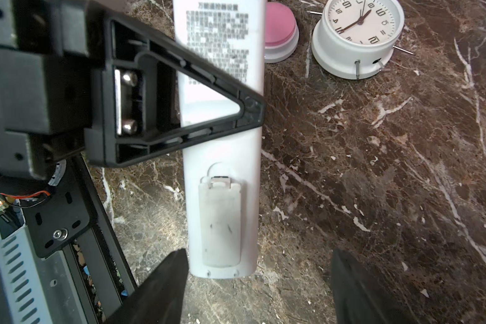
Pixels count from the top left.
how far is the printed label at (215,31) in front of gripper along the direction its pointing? Estimated 6.0 centimetres.
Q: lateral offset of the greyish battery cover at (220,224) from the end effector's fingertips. Approximately 2.1 centimetres to the left.
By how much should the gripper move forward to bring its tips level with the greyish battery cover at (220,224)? The greyish battery cover at (220,224) is 3.4 centimetres ahead.
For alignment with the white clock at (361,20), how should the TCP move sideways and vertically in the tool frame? Jog 14.1 centimetres to the right and 9.6 centimetres up.
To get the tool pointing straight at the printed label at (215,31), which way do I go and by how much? About 2.0 centimetres to the left and 8.6 centimetres up.
